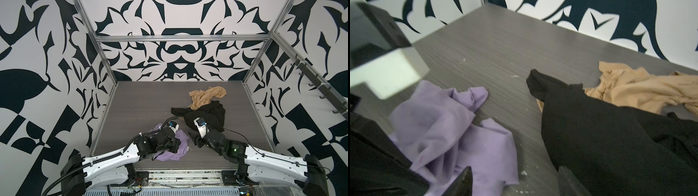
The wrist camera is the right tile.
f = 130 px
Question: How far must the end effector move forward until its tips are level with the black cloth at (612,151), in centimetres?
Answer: 6.0

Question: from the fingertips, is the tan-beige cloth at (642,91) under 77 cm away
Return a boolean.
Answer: True

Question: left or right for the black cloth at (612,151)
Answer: right

